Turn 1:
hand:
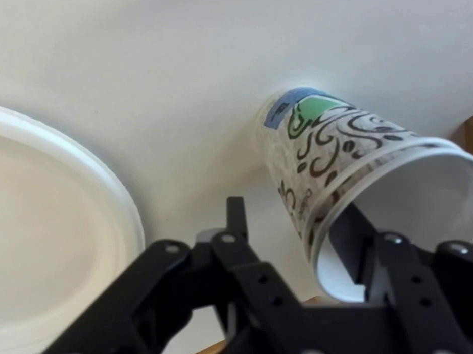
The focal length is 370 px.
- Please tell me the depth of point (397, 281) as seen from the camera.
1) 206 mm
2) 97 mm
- 2
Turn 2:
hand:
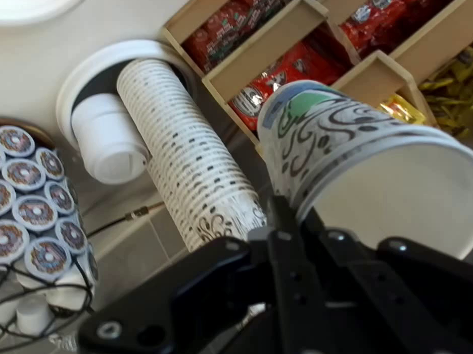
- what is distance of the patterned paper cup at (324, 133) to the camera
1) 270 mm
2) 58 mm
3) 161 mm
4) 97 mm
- 3
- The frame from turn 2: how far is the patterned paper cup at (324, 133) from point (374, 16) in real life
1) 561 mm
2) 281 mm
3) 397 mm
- 3
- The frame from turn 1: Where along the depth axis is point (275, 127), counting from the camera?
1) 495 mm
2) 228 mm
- 2
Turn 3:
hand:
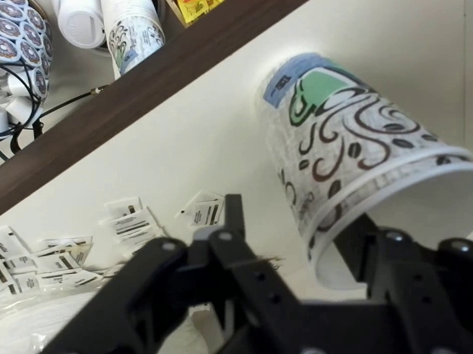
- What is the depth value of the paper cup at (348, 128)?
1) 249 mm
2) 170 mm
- 2
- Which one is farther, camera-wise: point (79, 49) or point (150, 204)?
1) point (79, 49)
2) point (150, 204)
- 1
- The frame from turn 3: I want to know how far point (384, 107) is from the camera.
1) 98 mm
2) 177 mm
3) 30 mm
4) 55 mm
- 2
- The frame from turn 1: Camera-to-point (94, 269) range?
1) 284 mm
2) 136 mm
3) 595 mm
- 1
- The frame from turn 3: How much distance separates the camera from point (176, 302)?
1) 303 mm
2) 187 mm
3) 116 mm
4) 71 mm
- 3
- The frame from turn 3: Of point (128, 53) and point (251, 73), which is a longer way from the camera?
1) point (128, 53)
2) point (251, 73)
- 1
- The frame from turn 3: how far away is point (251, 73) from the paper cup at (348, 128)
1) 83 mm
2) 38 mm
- 1
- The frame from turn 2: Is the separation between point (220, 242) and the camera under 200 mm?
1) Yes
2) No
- 1
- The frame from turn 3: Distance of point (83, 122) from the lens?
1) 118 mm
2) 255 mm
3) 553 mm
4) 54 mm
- 2
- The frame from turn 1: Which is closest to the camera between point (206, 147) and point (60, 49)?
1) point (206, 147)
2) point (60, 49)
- 2
